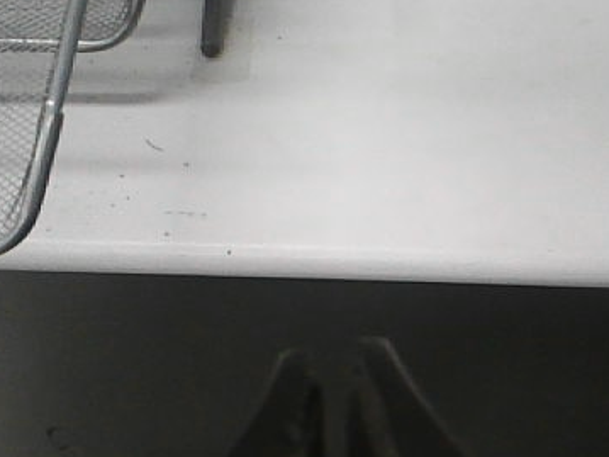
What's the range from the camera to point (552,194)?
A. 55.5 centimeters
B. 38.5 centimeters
B
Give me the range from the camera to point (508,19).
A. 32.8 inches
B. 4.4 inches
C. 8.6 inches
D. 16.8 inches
D
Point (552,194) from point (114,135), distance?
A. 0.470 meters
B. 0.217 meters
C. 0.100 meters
B
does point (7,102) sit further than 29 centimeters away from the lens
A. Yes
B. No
A
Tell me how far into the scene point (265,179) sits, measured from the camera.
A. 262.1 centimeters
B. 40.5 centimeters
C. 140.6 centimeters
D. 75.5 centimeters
B
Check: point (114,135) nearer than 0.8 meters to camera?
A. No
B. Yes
B
